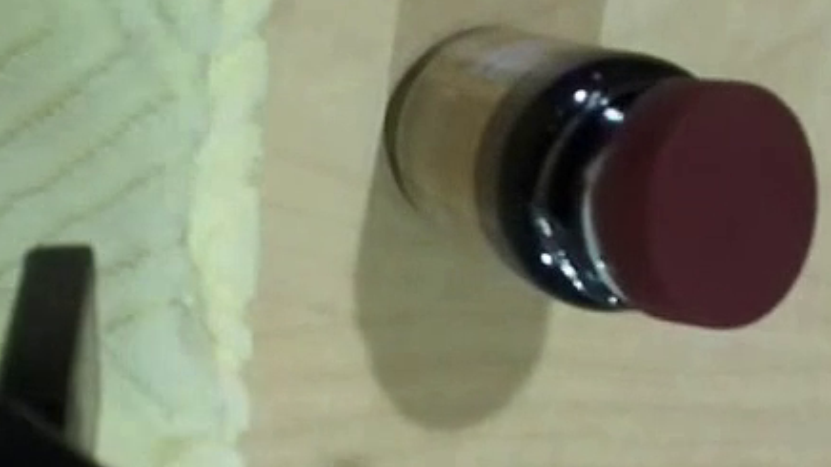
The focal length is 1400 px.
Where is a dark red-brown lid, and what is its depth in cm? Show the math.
Pixel: (708, 193)
Edges: (690, 325), (714, 80)
Size in pixels = √((714 − 690)² + (325 − 80)²) = 246 px
Real size ≈ 3.8 cm
Distance from the camera = focal length × real size ÷ size in pixels = 1400 × 3.8 ÷ 246 = 21.6 cm
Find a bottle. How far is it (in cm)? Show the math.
Pixel: (622, 168)
Edges: (574, 304), (622, 55)
Size in pixels = √((622 − 574)² + (304 − 55)²) = 254 px
Real size ≈ 4.3 cm
Distance from the camera = focal length × real size ÷ size in pixels = 1400 × 4.3 ÷ 254 = 23.7 cm
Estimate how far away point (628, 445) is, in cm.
33.1
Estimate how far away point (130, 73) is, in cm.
22.9
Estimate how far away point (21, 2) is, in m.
0.232
